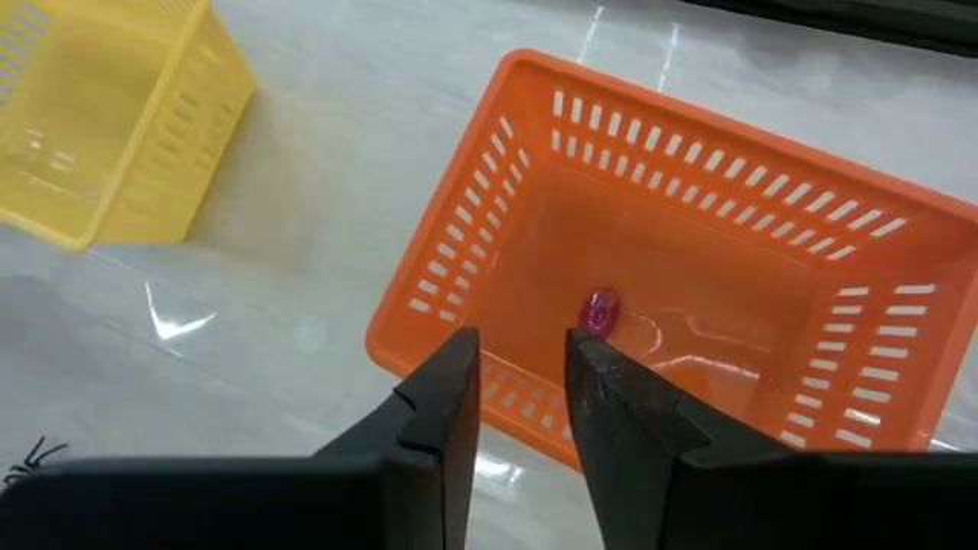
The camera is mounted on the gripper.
Does reaching the orange basket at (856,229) mean moving the hand left or right?
Answer: Right.
According to the camera on the gripper, do we move up or down to point at the orange basket?
Answer: Up.
How far forward of the tool tip is the orange basket, along the tool axis? Report lengths in cm.
Answer: ~6.1 centimetres.
